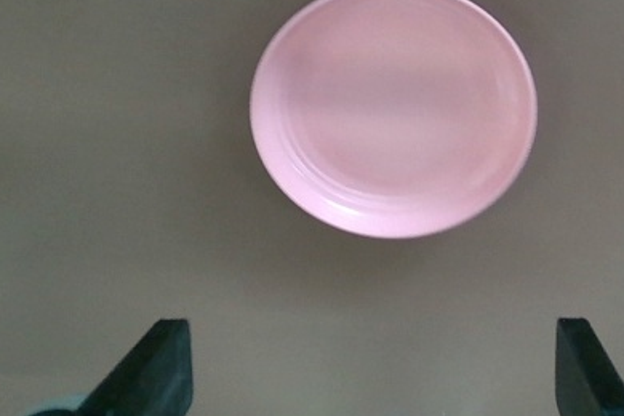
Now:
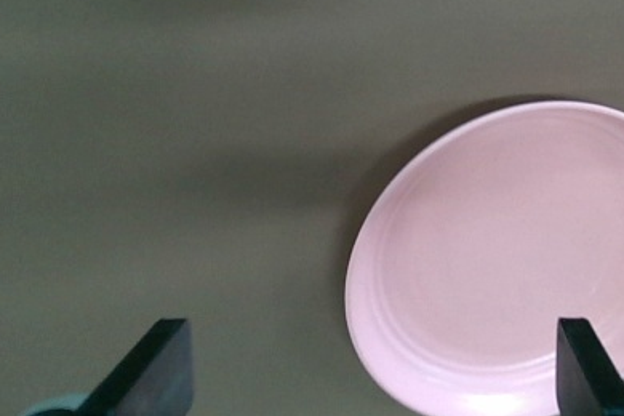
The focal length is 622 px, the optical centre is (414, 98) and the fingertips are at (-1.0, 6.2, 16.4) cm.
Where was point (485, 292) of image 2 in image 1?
[366, 132]
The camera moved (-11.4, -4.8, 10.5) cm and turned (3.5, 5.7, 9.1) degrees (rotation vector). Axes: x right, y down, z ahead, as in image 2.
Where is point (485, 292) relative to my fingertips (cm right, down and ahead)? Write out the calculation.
Same point in image 1: (366, 132)
Lens distortion: small
Corrected for the turn = (366, 132) rotated by (-3.5, -5.7, -9.1) degrees = (312, 183)
Shift in x = 312 - 485 = -173 px
Pixels from centre = 312 - 414 = -102 px
Depth = (focal length · move right - pixels from centre · move ahead) / shift = (622 · (-11.4) - (-102) · 10.5) / (-173) = (-7090.8 - (-1071)) / (-173) = -6019.8 / (-173) = 34.8 cm
Right of the camera = (x - centre x) · depth / focal length = (485 - 414) · 34.8 / 622 = 4.0 cm
Down from the camera = (y - centre y) · depth / focal length = (292 - 98) · 34.8 / 622 = 10.9 cm
From the fingertips = (right, down, depth) - fingertips = (4.0, 10.9, 34.8) - (-1.0, 6.2, 16.4) = (5.0, 4.7, 18.4) cm
Between the fingers? no
